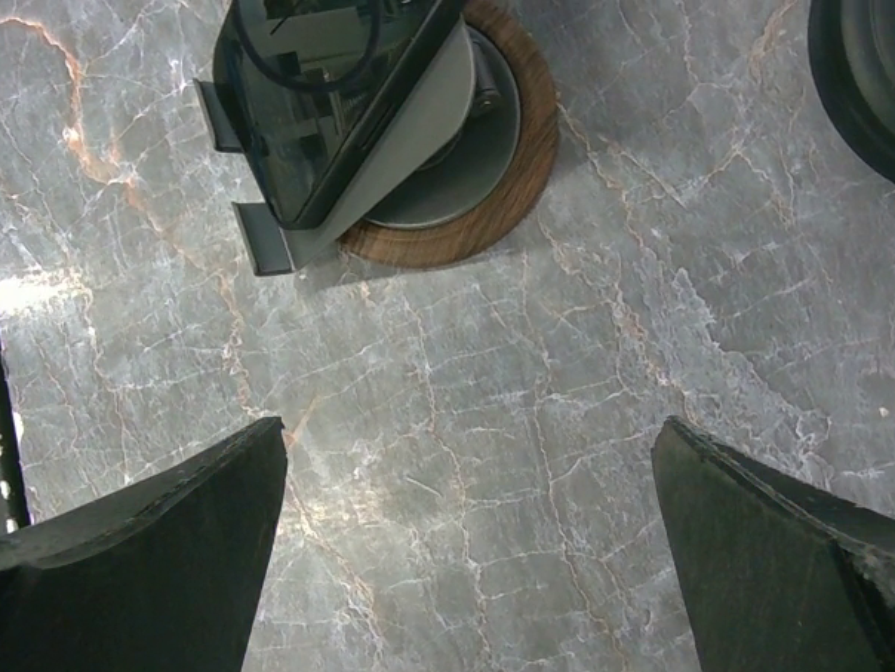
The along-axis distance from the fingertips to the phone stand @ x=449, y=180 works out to 9.2 cm.
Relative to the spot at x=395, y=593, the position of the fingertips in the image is higher.
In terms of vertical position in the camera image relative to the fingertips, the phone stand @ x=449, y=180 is further up.
